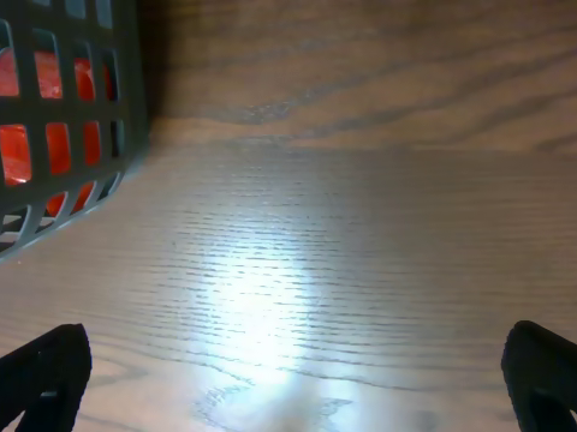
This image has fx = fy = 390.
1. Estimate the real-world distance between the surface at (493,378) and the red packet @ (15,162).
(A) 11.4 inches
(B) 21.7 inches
(A)
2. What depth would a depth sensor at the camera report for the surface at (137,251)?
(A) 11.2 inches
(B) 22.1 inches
(A)
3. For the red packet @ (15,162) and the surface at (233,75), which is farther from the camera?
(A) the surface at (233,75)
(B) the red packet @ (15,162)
(A)
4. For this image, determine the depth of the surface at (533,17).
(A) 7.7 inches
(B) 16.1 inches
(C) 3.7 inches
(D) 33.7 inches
(A)
